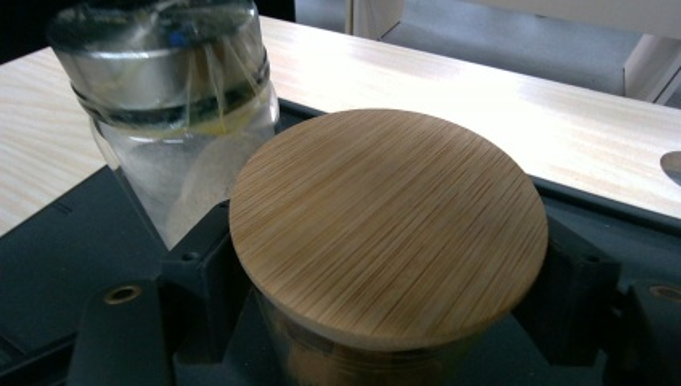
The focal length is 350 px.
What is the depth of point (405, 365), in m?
0.07
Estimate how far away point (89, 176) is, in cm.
25.5
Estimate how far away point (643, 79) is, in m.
1.37
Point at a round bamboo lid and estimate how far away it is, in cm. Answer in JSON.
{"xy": [389, 221], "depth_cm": 7.2}
